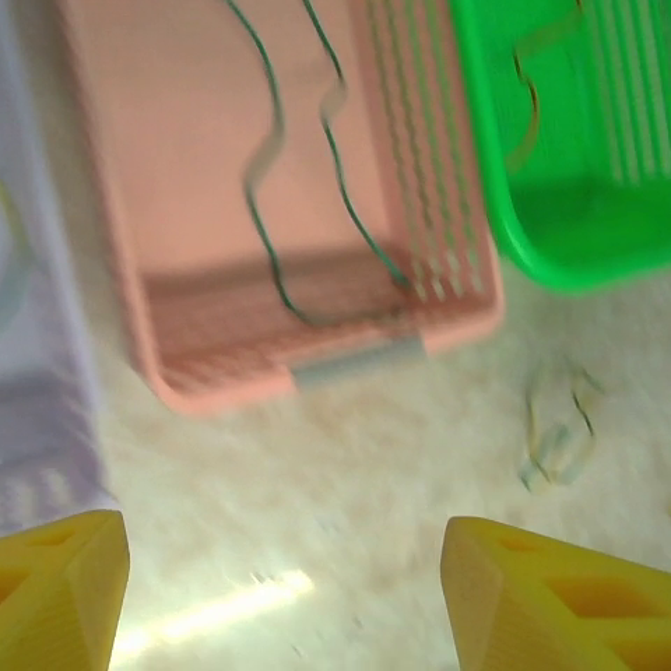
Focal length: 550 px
Query: Could you tell me how far to the left or right the pink basket at [165, 168] is from the fingers? Tell me briefly.
Result: 6.9 cm left, approximately.
Query: What's the range from the camera to the pink basket at [165, 168]? Tell me briefly.
Result: Roughly 31.3 cm.
